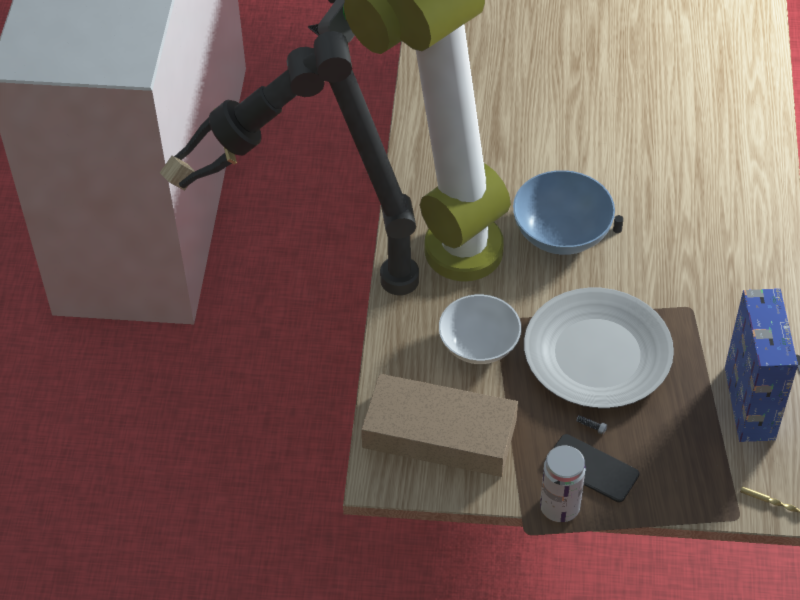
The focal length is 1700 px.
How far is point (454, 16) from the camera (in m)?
2.615
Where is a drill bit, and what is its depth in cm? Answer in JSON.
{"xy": [768, 499], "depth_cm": 270.7}
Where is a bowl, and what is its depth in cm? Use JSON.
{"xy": [479, 328], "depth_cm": 292.8}
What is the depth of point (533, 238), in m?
2.974
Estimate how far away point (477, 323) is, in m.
2.932
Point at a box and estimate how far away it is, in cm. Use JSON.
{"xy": [439, 424], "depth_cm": 274.7}
